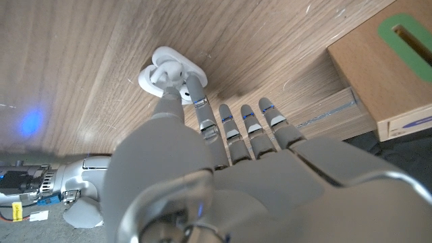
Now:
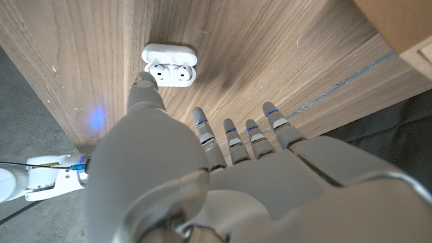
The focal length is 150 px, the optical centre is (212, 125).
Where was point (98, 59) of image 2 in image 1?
[64, 51]
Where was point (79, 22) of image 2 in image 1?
[51, 0]
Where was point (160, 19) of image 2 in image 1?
[166, 30]
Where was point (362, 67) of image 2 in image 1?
[321, 114]
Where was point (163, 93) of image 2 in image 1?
[141, 106]
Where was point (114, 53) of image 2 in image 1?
[91, 50]
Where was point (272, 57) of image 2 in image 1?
[261, 93]
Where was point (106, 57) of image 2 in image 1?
[78, 51]
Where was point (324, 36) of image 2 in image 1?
[304, 85]
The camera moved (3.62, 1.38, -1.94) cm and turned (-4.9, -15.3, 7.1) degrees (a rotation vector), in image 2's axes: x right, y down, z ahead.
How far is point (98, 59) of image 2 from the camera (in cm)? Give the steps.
Match in image 1: (64, 51)
Lens distortion: small, but non-square pixels can throw off triangulation
Estimated depth ≈ 17.7 cm
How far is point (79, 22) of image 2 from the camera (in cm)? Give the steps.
Match in image 1: (51, 0)
Lens distortion: small, but non-square pixels can throw off triangulation
Estimated depth ≈ 14.1 cm
